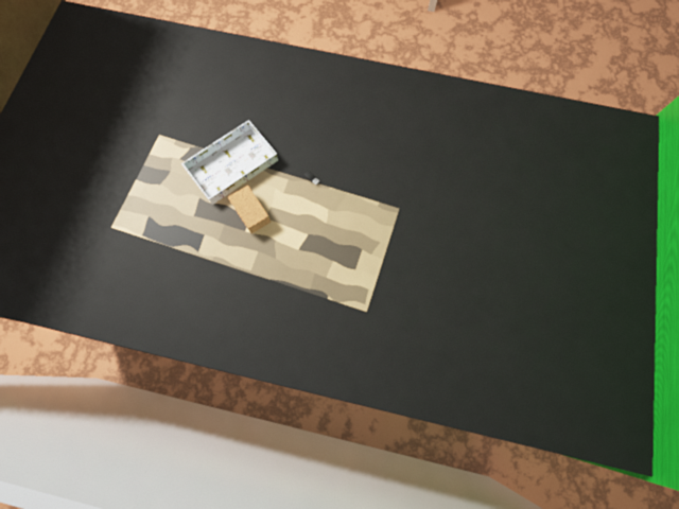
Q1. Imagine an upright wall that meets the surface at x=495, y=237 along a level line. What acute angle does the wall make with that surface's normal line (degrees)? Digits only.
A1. 0

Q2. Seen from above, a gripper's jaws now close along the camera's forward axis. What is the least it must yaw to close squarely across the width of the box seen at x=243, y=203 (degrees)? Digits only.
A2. 56

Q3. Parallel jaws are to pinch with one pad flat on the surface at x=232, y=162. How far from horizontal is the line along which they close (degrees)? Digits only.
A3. 90

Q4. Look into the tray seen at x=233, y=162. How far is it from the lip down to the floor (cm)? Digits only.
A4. 2.9

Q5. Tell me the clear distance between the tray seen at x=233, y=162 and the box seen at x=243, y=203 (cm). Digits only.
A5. 2.5

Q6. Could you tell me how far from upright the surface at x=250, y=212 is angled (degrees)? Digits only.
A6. 90

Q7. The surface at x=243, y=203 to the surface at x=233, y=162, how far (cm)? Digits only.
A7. 12.8

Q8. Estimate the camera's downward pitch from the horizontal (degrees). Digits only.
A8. 73

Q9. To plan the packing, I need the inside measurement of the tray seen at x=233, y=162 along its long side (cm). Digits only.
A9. 17.9

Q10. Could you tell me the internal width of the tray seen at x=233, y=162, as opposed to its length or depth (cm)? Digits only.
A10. 10.7

